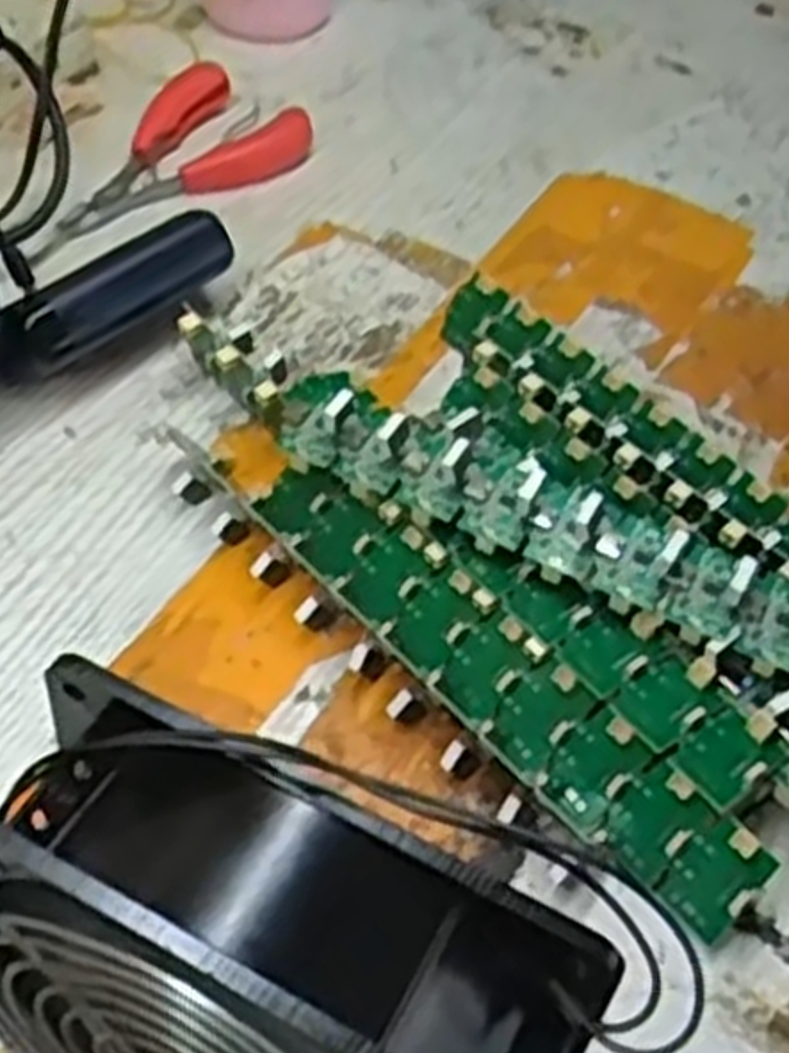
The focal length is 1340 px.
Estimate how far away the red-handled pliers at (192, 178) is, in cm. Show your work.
Opposite edges: (30, 254), (311, 154)
Physical span across the line of sight ≈ 12.9 cm
Apparent span = √((311 - 30)² + (254 - 154)²) = 298 px
Depth = focal length · physical span / apparent span = 1340 · 12.9 / 298 = 58.0 cm
